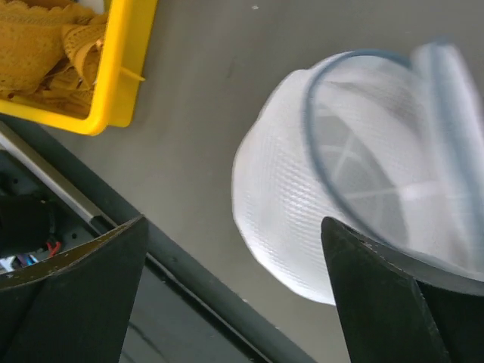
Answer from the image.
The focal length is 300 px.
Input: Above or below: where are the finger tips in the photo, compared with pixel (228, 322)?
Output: Above.
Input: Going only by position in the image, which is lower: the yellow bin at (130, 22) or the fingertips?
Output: The fingertips.
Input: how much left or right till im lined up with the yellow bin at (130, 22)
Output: Left 9.2 cm.
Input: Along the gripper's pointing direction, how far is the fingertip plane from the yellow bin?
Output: 19.0 cm.
